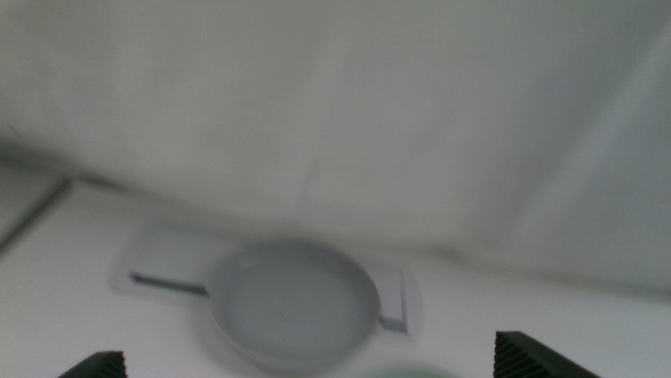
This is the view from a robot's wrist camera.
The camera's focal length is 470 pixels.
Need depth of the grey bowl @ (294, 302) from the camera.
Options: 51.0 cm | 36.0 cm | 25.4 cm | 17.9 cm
51.0 cm

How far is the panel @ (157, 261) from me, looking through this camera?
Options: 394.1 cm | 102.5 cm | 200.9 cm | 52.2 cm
52.2 cm

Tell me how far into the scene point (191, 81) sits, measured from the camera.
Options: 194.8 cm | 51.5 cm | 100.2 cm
51.5 cm

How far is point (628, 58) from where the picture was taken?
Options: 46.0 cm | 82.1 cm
46.0 cm

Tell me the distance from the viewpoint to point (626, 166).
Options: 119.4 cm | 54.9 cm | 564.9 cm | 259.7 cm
54.9 cm

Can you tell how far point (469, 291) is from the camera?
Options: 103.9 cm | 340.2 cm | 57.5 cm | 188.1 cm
57.5 cm

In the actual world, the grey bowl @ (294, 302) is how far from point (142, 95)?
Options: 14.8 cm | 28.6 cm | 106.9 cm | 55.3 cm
28.6 cm

